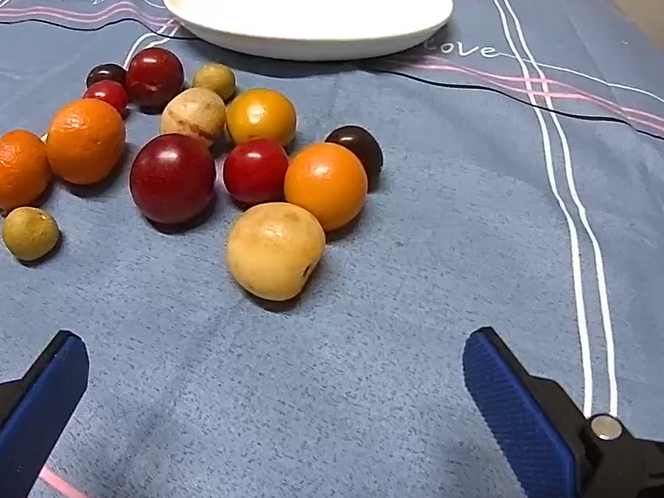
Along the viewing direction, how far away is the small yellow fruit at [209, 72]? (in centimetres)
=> It's 27.5 cm away.
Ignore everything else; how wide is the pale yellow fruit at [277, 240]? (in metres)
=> Roughly 0.035 m.
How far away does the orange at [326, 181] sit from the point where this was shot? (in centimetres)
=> Looks like 18.8 cm.
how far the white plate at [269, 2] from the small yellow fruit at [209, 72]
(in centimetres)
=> Best guess: 17.0 cm.
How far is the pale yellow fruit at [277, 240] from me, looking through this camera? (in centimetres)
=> Estimated at 16.6 cm.
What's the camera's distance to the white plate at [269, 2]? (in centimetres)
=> Somewhere near 40.0 cm.
